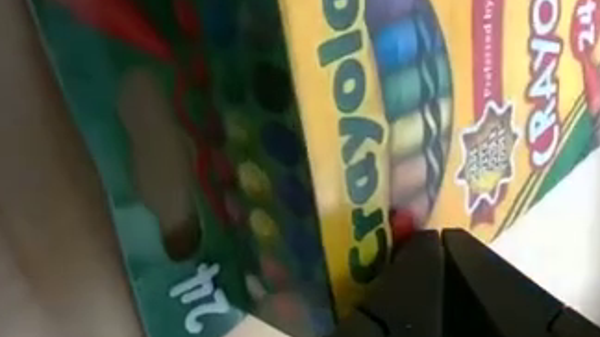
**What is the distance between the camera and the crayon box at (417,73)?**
92 mm

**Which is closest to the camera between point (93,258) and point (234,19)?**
Point (234,19)

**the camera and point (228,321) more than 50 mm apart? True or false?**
True

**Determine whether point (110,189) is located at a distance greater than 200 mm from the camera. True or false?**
False

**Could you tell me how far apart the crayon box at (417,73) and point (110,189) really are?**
48 mm

